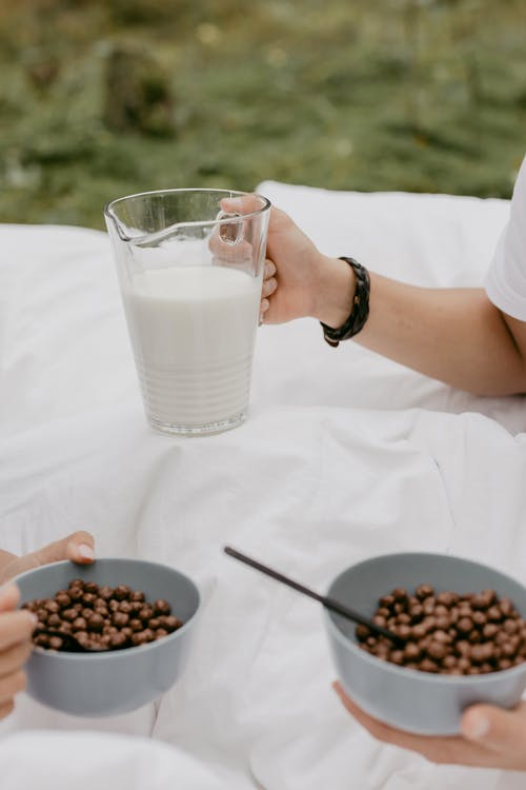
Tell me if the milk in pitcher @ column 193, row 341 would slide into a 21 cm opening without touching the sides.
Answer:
yes
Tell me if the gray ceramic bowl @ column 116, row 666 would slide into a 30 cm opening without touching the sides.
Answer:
yes
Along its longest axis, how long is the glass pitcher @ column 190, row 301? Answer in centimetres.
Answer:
around 21.5 cm
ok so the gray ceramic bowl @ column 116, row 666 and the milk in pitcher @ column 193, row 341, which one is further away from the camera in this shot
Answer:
The milk in pitcher is further away.
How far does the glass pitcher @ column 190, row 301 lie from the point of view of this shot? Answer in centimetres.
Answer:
Roughly 128.9 cm from the viewpoint.
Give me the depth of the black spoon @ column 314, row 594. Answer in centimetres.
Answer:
It's 107.9 cm away.
